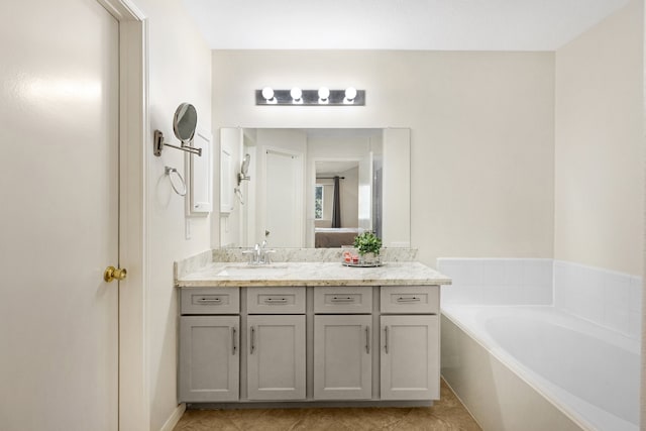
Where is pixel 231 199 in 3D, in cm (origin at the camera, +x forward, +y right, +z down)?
(288, -70, -12)

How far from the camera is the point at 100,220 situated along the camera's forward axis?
1.56 meters

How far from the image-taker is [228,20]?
2467mm

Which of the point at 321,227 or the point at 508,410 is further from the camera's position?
the point at 321,227

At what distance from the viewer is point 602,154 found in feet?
7.97

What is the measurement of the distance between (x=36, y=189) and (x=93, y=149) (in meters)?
0.36

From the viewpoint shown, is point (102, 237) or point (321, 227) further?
point (321, 227)

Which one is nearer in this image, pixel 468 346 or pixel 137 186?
pixel 137 186

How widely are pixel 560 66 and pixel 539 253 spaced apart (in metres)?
1.43

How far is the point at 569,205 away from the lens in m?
2.73

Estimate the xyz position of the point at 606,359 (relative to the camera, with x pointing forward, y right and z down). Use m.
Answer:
(2.14, 1.62, 0.82)

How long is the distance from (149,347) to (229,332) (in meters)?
0.50

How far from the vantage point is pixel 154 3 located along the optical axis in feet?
6.14

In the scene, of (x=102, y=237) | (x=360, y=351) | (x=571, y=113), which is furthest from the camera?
(x=571, y=113)

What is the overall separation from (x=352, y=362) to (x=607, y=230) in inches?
71.5

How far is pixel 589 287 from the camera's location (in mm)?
2545

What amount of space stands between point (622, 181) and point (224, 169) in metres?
2.64

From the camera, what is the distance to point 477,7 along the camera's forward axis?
2.30 meters

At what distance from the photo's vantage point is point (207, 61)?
110 inches

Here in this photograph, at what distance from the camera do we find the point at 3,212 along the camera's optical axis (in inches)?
42.1

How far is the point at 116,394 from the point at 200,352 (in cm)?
55

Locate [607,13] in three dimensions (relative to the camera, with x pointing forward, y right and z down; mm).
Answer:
(2348, 1783, -1267)

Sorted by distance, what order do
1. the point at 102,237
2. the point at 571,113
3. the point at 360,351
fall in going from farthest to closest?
the point at 571,113 → the point at 360,351 → the point at 102,237
